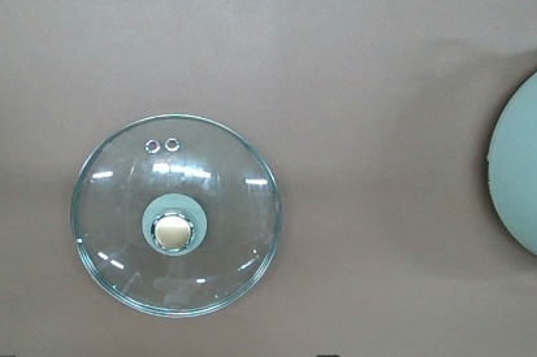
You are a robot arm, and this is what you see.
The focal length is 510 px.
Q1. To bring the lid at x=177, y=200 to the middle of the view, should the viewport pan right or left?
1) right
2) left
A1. 2

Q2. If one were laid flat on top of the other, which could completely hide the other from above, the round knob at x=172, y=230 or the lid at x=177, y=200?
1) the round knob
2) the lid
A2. 2

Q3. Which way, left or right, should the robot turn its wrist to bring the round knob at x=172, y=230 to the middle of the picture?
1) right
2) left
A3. 2

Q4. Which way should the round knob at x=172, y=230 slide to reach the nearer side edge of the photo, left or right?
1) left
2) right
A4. 1

